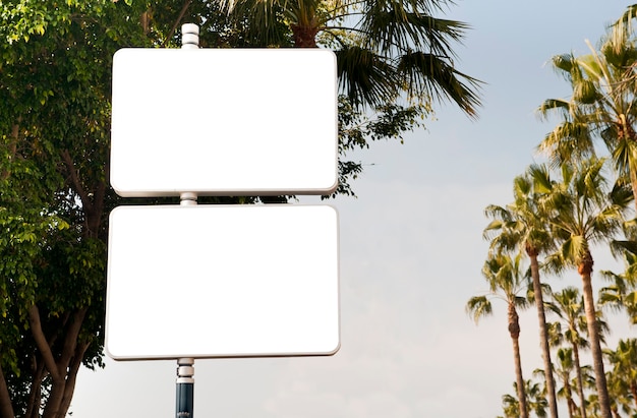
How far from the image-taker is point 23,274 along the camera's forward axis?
10852mm

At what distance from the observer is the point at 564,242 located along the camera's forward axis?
27.1 m

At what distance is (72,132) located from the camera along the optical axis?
1259cm

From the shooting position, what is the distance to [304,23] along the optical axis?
1109cm

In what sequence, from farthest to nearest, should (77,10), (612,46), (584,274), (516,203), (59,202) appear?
(516,203), (584,274), (612,46), (59,202), (77,10)

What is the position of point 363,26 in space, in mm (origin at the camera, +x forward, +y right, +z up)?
(11875, 673, 2706)

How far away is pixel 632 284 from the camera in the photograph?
42.1m

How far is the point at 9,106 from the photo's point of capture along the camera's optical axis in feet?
37.6

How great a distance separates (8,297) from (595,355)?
20.5m

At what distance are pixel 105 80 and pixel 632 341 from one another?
55.0m

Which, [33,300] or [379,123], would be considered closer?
[33,300]

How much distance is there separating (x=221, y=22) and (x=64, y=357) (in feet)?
23.9

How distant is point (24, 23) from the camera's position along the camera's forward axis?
33.4 ft

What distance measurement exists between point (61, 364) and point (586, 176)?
1662cm

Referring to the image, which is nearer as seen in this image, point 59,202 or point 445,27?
point 445,27

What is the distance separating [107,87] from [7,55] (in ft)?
8.56

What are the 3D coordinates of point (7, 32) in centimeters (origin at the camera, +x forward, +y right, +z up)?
(1038, -404, 230)

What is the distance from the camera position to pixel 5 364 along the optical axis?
13.1m

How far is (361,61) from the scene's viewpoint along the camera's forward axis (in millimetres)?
12203

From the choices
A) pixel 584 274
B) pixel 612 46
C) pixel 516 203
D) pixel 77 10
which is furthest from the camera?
pixel 516 203

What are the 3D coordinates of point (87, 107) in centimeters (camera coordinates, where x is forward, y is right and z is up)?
(1183, -343, 151)

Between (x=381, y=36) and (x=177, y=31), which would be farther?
(x=177, y=31)

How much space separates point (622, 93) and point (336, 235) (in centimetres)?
1903
